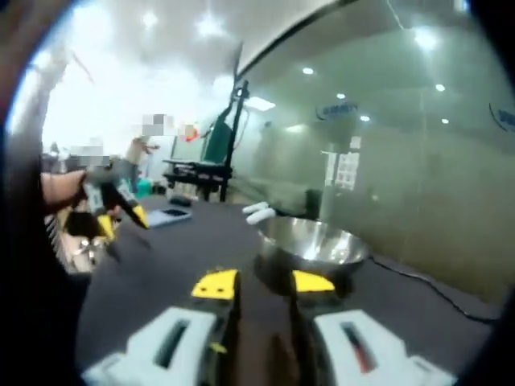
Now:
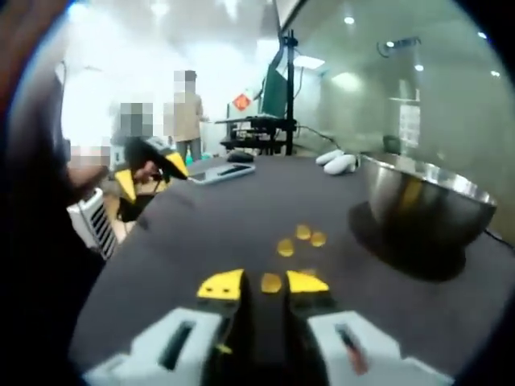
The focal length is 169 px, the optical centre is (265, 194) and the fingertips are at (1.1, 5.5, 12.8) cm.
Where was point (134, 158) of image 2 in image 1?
[108, 202]
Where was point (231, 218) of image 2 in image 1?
[175, 258]
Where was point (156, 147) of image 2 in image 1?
[125, 197]
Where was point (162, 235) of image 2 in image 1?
[132, 267]
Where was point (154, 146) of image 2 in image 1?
[123, 196]
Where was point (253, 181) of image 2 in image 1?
[190, 227]
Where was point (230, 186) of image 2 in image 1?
[172, 230]
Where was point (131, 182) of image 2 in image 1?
[110, 224]
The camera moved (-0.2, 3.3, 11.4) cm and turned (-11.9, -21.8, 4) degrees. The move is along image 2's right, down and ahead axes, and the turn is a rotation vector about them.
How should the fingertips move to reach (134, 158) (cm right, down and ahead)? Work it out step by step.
Match in image 1: (108, 202)
Lens distortion: too large to triangulate
Depth by eye ≈ 20.5 cm
Right of the camera ≈ -20.6 cm
Down from the camera ≈ -5.7 cm
From the fingertips = (right, down, depth) - fingertips = (-20.6, -5.7, 20.5) - (1.1, 5.5, 12.8) = (-21.7, -11.2, 7.7) cm
Would closing now pinch that exact spot? no
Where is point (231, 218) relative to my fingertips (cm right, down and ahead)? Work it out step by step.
Match in image 1: (175, 258)
Lens distortion: too large to triangulate
Depth by eye ≈ 20.8 cm
Right of the camera = (x - centre x) · depth / focal length = (231 - 265) · 20.8 / 169 = -4.2 cm
Down from the camera = (y - centre y) · depth / focal length = (218 - 194) · 20.8 / 169 = 3.0 cm
From the fingertips = (right, down, depth) - fingertips = (-4.2, 3.0, 20.8) - (1.1, 5.5, 12.8) = (-5.3, -2.5, 8.0) cm
Would closing now pinch that exact spot? no
